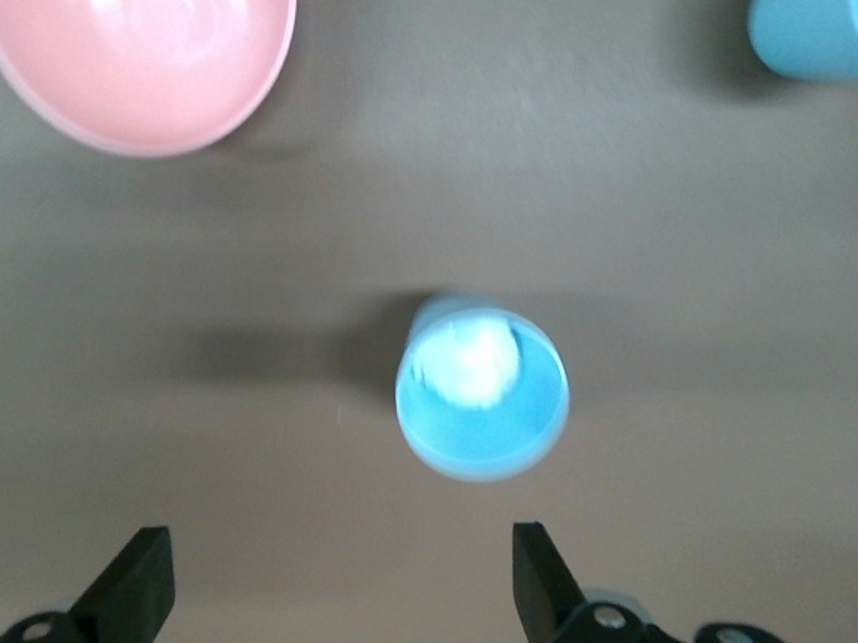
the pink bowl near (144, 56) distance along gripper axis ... 14.4 centimeters
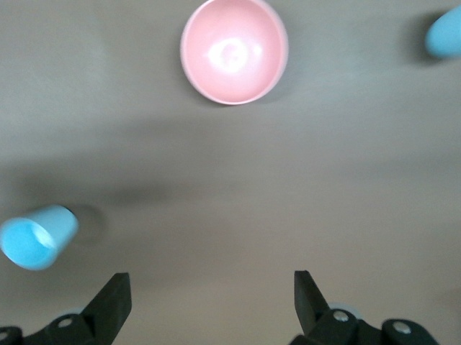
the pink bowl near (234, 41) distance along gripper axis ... 26.1 centimeters
